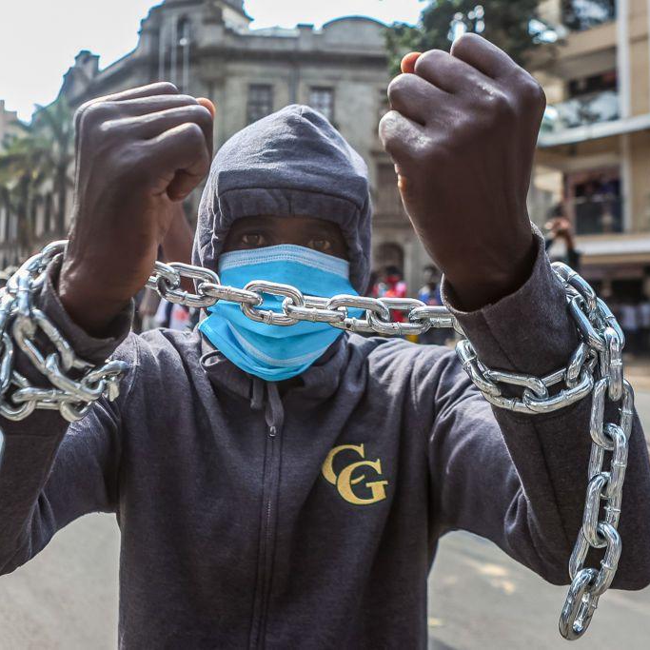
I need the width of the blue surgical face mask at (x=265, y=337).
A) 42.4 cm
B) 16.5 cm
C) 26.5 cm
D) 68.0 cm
B
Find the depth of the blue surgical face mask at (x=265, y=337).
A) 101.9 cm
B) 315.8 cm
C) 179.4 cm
A
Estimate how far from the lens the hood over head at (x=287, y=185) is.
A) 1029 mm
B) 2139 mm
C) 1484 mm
A
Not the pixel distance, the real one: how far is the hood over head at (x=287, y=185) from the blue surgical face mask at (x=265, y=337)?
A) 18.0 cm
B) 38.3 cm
A
